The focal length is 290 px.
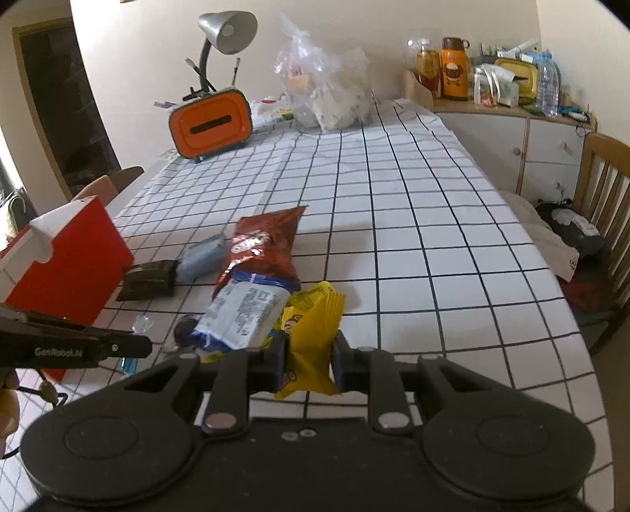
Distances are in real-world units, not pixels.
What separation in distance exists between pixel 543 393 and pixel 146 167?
142.9 centimetres

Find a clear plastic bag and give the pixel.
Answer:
[328,92]

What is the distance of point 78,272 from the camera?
10.30 inches

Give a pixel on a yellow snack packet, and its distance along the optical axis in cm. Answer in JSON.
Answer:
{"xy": [310, 338], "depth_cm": 12.4}

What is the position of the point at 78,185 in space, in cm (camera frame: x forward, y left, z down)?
(259.2, 276.7, -98.7)

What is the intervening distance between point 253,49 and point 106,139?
2.530 m

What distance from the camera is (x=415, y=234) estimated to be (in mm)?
288

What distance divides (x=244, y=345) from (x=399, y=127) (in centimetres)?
56.5

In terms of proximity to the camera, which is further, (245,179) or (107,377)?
(245,179)

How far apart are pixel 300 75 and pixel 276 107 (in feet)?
1.058

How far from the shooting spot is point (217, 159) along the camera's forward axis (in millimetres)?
613

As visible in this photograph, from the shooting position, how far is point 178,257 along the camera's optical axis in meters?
0.339

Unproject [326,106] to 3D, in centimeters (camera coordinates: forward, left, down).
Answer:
(56.0, -3.5, -34.5)

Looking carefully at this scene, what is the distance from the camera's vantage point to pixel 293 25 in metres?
0.484

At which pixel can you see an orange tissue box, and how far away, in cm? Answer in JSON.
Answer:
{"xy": [210, 124], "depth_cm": 58.3}

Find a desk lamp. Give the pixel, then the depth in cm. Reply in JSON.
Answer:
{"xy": [226, 29], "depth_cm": 53.6}

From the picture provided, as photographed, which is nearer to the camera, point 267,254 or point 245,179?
point 267,254

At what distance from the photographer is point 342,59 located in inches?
20.48

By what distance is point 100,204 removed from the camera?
0.291 metres

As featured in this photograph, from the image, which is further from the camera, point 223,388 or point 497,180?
point 497,180

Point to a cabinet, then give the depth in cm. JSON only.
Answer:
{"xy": [508, 133], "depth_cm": 59.4}

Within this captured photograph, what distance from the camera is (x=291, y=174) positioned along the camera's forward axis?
45.7 cm
